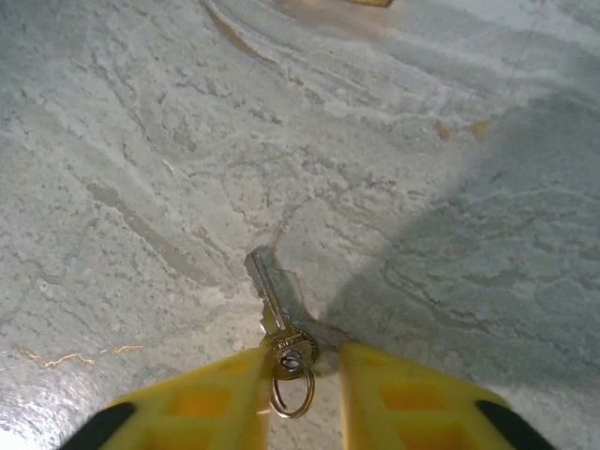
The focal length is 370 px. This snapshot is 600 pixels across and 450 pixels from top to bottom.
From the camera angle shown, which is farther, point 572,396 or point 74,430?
point 74,430

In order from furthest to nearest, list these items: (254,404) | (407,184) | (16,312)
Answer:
(16,312), (407,184), (254,404)

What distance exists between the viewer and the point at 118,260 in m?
0.11

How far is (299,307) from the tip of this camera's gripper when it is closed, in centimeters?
1.4

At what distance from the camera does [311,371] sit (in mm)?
96

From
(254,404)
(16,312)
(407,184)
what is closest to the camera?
(254,404)

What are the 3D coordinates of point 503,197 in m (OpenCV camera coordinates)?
(0.046, -0.006, 0.083)

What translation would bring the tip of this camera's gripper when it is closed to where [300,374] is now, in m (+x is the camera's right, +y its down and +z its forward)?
(-0.001, 0.004, 0.002)

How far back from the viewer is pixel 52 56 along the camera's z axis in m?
0.10

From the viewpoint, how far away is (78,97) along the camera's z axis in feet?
0.34

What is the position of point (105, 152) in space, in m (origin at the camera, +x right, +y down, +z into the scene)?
(-0.055, -0.021, 0.103)

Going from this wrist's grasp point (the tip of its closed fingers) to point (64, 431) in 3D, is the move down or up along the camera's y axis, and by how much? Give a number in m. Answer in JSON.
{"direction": "down", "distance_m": 0.031}

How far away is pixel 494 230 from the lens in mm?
84

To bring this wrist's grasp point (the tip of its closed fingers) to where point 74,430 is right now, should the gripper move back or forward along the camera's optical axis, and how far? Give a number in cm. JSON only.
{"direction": "forward", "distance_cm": 2.3}

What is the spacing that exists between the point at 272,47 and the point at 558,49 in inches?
2.50

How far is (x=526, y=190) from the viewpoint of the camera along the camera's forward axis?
8.2 cm

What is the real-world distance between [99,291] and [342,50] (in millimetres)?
95

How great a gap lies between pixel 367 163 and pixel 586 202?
0.159 ft

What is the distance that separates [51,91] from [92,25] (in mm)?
22

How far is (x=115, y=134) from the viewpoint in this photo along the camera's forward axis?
0.333 feet

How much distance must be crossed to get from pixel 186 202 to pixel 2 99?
6.6cm

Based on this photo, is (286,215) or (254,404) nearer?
(254,404)

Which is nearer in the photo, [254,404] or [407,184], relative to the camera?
[254,404]

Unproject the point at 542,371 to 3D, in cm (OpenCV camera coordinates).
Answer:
(5.7, 3.4, 8.5)

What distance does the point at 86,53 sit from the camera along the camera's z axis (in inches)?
3.96

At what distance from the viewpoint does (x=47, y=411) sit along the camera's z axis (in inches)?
4.63
